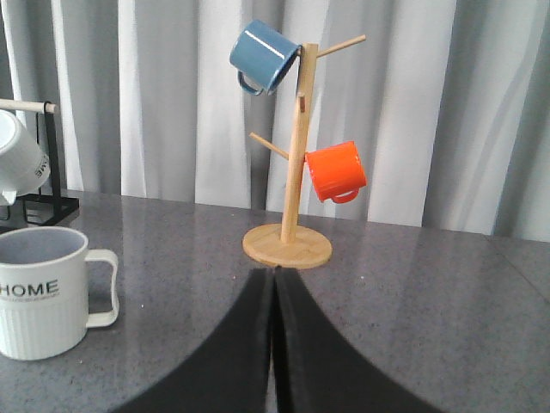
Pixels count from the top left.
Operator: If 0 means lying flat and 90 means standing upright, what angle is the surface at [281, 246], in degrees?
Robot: 3°
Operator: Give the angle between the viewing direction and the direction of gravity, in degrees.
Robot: 69°
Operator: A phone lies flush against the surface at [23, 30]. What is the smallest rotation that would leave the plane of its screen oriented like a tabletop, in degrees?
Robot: 88°
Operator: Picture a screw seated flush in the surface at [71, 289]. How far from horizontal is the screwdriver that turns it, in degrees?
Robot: 4°
